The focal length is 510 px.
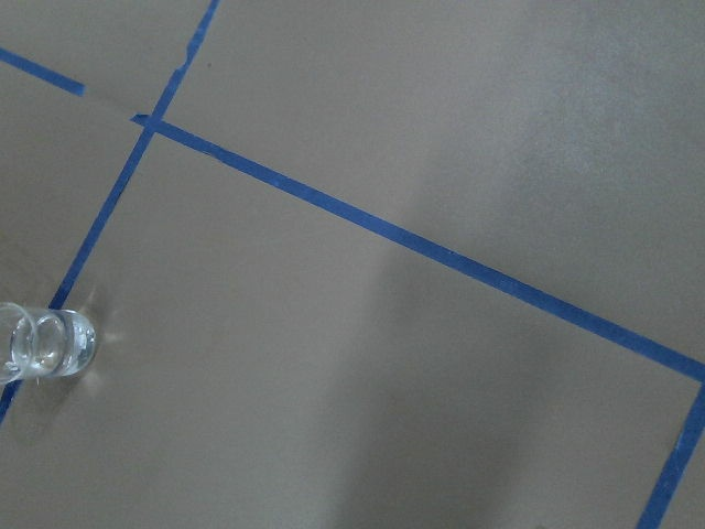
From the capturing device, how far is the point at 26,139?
402 millimetres

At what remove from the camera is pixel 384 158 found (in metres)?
0.338

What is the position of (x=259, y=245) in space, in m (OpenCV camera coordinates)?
(-0.064, -0.012, 0.347)

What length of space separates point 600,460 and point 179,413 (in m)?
0.262

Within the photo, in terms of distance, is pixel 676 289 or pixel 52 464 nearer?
pixel 676 289

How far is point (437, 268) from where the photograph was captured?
32.0cm

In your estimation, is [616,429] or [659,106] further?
[659,106]

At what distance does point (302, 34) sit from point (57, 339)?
26.7 centimetres

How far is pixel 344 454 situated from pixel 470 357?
3.87 inches

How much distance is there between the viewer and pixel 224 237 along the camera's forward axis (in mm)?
353

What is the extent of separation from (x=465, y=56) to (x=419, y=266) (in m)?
0.143

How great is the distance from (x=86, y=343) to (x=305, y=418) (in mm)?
164

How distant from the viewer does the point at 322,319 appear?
330mm

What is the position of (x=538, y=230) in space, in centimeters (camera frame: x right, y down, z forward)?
(11.2, -1.9, 31.1)

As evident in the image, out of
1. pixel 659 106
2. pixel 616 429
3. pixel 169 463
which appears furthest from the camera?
pixel 169 463

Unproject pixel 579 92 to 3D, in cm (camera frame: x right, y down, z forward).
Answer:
(14.1, -10.7, 31.8)

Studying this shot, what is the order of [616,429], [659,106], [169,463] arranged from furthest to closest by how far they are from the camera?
[169,463] → [659,106] → [616,429]

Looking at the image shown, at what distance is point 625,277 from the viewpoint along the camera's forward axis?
0.297 metres

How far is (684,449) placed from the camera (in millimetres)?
277

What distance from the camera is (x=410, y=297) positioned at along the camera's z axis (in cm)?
32.1

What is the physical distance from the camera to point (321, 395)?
0.323 meters

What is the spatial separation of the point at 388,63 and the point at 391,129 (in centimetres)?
4.8

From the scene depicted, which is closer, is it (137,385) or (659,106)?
(659,106)
